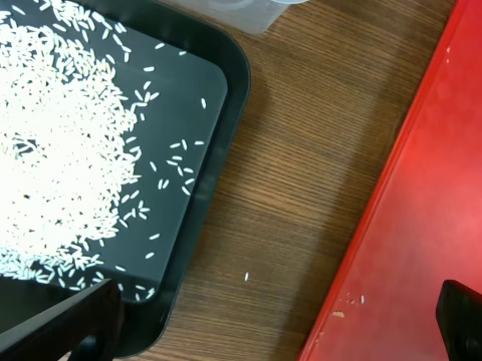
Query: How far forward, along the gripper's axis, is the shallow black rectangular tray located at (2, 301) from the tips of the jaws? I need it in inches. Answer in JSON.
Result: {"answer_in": 2.6}
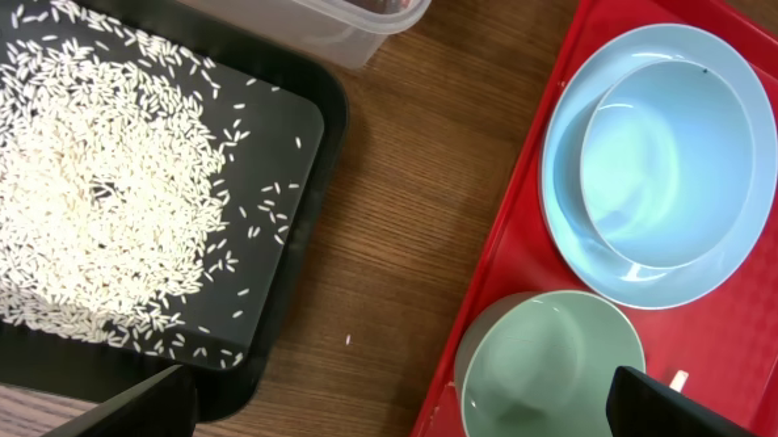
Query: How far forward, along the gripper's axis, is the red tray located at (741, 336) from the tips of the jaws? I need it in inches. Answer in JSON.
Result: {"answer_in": 7.7}
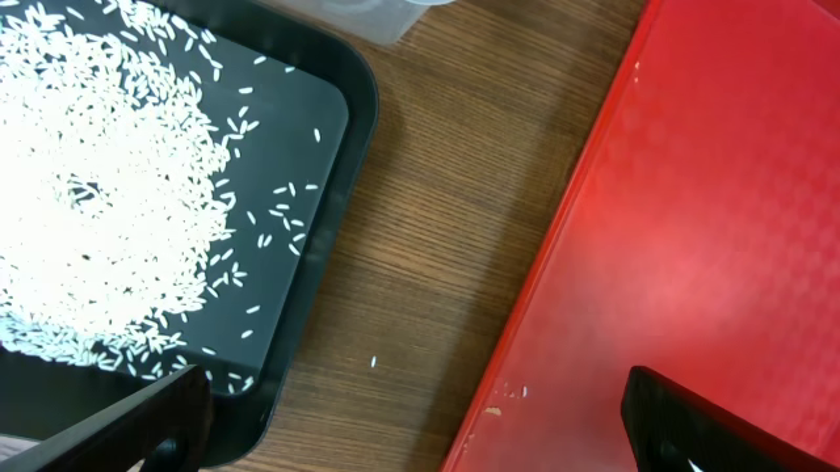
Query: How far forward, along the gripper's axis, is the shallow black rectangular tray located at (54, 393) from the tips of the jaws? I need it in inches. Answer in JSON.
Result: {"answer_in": 2.6}
